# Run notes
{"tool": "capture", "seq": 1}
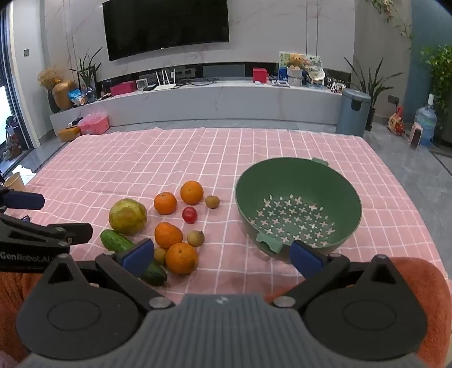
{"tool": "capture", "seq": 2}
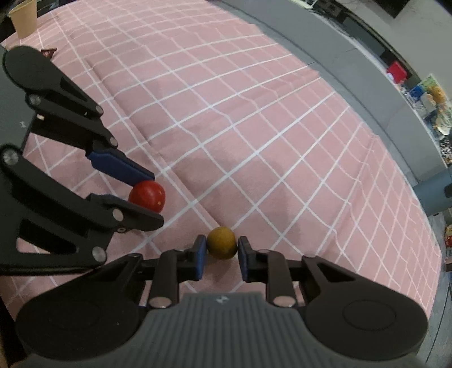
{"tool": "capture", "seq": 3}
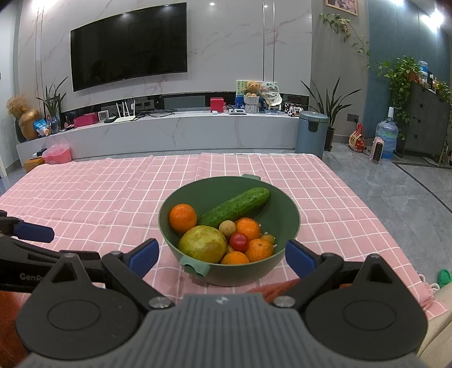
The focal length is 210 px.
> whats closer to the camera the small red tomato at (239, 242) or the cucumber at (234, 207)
small red tomato
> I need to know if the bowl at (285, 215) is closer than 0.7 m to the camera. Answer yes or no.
yes
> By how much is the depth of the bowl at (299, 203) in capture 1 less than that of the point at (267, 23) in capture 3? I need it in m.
1.09
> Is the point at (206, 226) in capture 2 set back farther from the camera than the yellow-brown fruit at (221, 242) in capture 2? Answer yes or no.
yes
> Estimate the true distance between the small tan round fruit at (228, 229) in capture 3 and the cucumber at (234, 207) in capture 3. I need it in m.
0.04
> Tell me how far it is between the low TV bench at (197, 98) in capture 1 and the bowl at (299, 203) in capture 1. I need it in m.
1.60
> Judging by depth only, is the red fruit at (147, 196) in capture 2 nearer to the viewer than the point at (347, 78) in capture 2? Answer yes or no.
yes
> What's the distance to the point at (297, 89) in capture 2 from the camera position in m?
0.29
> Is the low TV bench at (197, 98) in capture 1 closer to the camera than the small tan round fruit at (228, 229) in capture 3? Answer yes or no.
no
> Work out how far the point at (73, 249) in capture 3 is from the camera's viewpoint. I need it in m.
0.31
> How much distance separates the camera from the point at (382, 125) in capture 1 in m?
1.75
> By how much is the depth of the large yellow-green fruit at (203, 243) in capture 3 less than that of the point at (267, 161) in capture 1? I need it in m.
0.10
